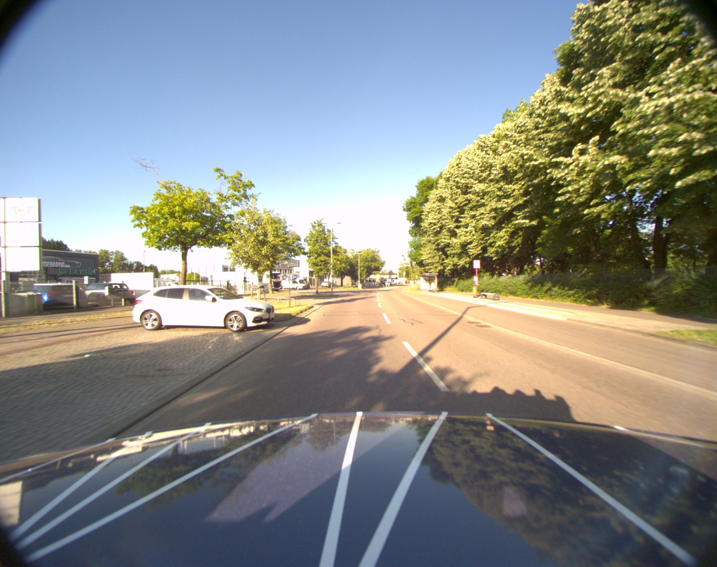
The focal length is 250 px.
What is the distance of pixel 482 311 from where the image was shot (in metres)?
13.6

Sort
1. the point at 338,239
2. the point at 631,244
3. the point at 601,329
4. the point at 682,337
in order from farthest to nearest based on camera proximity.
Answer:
the point at 338,239 → the point at 631,244 → the point at 601,329 → the point at 682,337

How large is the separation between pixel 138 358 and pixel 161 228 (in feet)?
42.1

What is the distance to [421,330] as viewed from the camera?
8.75 meters

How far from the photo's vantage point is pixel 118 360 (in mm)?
5462

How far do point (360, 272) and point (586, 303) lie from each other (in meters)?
52.4

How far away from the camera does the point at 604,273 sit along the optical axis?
1370cm

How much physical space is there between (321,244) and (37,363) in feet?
83.9

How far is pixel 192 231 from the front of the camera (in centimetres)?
1395

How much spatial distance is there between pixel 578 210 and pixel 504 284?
12.0 meters

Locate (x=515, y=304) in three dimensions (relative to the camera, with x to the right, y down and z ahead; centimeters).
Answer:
(907, 106, 1467)

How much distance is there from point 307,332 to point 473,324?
667 centimetres

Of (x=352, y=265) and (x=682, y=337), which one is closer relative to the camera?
(x=682, y=337)

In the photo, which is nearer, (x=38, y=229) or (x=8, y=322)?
(x=8, y=322)

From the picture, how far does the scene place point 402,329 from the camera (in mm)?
8804

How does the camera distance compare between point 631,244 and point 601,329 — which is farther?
point 631,244

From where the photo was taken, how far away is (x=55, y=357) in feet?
18.6

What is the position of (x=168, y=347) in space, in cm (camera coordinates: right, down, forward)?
(-497, 159, 654)

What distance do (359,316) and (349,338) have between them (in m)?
4.53

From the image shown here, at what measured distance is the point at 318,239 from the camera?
30943 mm

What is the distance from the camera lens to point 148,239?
47.2 feet

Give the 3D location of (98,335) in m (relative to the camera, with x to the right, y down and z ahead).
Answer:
(-8.20, 1.53, 7.88)

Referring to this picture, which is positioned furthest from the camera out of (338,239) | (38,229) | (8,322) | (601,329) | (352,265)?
(352,265)
